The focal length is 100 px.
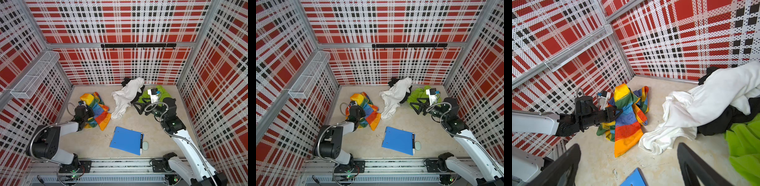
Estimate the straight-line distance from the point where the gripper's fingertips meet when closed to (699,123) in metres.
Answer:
0.32

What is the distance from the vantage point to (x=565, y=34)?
602 mm

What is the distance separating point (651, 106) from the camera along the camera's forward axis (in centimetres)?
59.4

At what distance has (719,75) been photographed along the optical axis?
37.7 cm

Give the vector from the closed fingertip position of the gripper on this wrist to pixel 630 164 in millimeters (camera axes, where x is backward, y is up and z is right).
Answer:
(-323, -217, -16)

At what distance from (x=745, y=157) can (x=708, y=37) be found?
0.42 m

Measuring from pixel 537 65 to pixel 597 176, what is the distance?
60.6 cm

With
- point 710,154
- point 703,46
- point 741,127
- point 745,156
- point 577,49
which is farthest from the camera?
point 577,49

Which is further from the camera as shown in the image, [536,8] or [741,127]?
[536,8]

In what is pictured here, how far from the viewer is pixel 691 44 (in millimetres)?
519

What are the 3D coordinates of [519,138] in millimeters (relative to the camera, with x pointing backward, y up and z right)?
(-547, -238, -658)

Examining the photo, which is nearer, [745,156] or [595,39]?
[745,156]

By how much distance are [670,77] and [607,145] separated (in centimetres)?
57.9

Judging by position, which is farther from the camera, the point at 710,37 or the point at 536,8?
the point at 536,8

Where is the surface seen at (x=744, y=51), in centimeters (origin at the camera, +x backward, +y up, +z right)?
(-42.0, 15.1, 41.3)

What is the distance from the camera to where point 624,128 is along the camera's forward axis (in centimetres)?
50.7

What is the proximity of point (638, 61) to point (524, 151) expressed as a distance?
0.79 meters

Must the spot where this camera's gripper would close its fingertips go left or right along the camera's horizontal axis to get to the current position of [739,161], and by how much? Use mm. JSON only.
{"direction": "right", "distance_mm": 257}

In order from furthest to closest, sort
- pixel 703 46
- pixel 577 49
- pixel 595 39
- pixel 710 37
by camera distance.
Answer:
pixel 595 39 > pixel 577 49 > pixel 703 46 > pixel 710 37

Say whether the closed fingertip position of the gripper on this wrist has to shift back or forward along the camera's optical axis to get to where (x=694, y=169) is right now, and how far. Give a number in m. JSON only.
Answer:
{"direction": "back", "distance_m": 0.021}

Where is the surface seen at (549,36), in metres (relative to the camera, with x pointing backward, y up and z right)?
(-0.553, 0.300, -0.495)

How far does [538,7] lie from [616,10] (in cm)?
41.9

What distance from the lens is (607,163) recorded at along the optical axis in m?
0.46

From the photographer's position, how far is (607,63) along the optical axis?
83.1 cm

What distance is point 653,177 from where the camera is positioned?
36.1 centimetres

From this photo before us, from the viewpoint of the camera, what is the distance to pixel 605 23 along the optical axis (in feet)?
2.45

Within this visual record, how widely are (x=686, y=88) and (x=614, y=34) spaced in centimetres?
63.5
